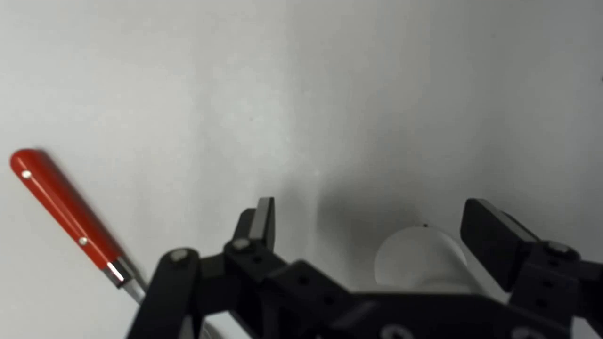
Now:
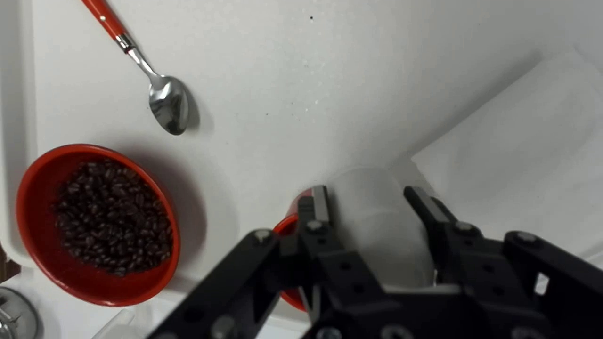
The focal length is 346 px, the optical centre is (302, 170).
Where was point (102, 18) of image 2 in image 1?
[83, 240]
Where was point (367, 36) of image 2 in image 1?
hidden
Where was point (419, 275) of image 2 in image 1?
moved
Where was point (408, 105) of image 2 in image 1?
out of view
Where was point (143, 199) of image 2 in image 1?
out of view
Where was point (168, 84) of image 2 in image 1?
out of view
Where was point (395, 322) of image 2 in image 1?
on the gripper
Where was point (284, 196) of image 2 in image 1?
out of view
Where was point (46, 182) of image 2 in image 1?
out of view
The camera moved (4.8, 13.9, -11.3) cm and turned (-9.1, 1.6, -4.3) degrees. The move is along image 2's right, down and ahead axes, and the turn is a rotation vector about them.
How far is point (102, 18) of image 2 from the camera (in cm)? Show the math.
In image 1: (83, 240)
Lens distortion: small
Without the rotation = (83, 240) rotated by (9.1, -1.6, 4.3) degrees = (70, 168)
Shift in y = 168 - 18 = 150 px
Pixels from centre = 168 - 170 = -2 px
Depth = (focal length * move down - pixels from centre * move ahead) / shift = (346 * 13.9 - (-2) * (-11.3)) / 150 = (4809.4 - 22.6) / 150 = 4786.8 / 150 = 31.9 cm
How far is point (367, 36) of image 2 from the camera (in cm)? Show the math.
In image 1: hidden, so can't triangulate
Estimated depth: about 29.4 cm
